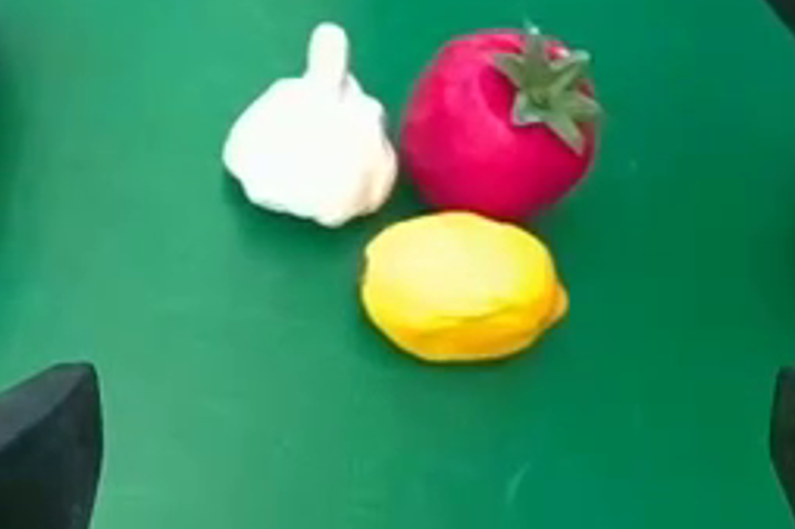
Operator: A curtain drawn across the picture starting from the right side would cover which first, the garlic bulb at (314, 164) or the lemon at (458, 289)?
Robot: the lemon
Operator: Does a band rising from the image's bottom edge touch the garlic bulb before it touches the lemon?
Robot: no
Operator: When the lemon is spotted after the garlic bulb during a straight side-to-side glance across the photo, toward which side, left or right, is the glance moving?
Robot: right
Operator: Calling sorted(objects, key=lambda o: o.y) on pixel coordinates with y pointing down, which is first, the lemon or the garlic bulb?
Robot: the garlic bulb
